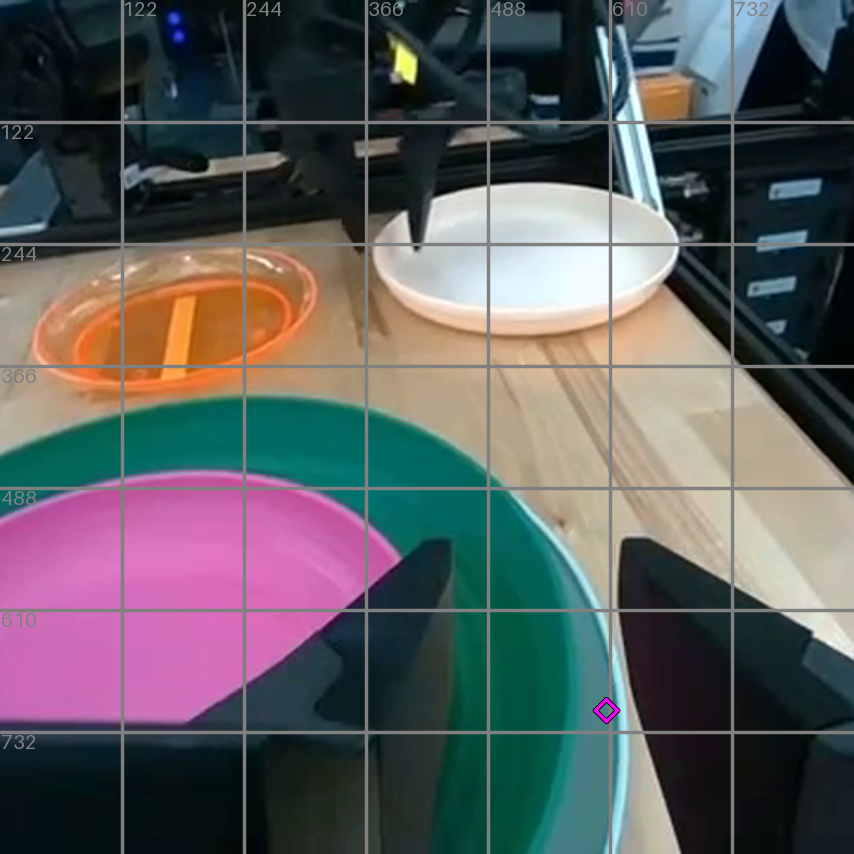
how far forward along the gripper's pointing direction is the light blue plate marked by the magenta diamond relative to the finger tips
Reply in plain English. Something like 3.1 inches.
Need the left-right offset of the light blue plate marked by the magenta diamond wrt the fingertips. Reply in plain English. 1.2 inches to the right, roughly.
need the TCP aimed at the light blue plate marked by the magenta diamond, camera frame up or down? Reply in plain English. Down, in the camera frame.
